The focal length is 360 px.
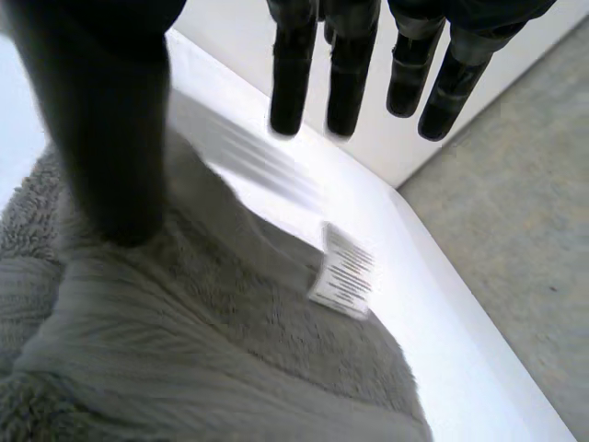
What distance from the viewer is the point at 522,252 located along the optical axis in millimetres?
585

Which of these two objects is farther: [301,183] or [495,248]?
[495,248]

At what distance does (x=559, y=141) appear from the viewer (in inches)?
24.00

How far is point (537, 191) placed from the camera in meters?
0.604

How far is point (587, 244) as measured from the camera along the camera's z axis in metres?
0.523

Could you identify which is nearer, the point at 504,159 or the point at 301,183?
the point at 301,183

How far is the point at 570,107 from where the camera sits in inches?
24.33

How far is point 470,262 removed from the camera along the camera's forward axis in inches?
25.28

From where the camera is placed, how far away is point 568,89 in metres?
0.632

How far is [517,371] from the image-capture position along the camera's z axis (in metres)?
0.484

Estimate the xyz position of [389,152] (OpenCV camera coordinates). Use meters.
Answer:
(0.204, -0.136, 0.752)

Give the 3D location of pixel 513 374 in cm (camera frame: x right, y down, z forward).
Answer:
(28.7, 20.1, 46.3)

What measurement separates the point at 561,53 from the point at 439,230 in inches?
15.49

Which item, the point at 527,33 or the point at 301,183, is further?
the point at 527,33

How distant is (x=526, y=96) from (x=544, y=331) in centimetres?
44.0

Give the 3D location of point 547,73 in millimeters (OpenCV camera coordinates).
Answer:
(481, -272, 675)

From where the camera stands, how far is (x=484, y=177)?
0.689 meters

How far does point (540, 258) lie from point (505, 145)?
232mm

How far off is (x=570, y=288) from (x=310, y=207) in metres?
0.423

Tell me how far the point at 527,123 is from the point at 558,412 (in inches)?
18.81

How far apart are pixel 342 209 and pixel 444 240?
1.155ft
